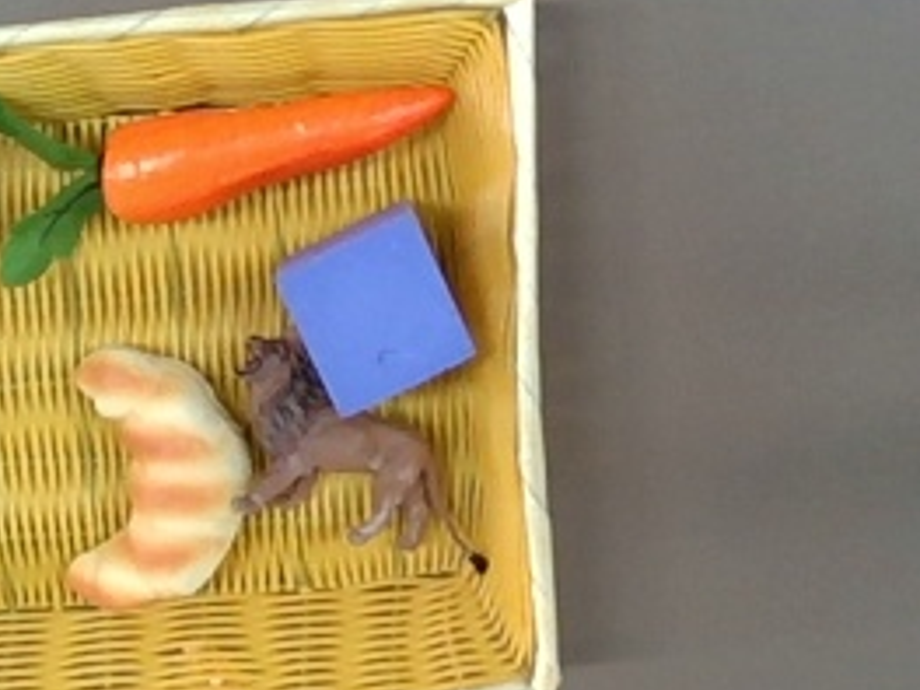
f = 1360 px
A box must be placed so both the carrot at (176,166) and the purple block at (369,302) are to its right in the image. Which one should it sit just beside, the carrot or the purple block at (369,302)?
the carrot
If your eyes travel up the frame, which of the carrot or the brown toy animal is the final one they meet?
the carrot
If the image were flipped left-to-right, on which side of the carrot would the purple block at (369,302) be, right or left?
left
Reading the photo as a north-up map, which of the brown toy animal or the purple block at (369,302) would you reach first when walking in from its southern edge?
the brown toy animal
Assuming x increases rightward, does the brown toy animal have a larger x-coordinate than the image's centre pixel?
no
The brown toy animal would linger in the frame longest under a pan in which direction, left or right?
left
